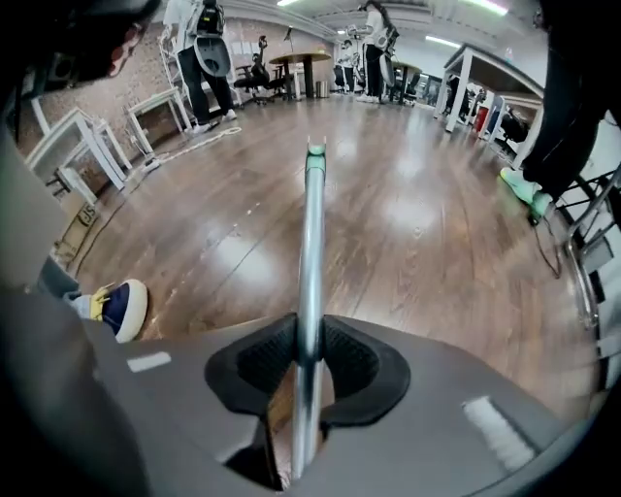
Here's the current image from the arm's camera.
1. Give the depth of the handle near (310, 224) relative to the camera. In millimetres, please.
119 mm.
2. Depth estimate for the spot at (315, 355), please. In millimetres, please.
94 mm.
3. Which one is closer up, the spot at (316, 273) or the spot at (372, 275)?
The spot at (316, 273).
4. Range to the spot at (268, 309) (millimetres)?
159 mm.
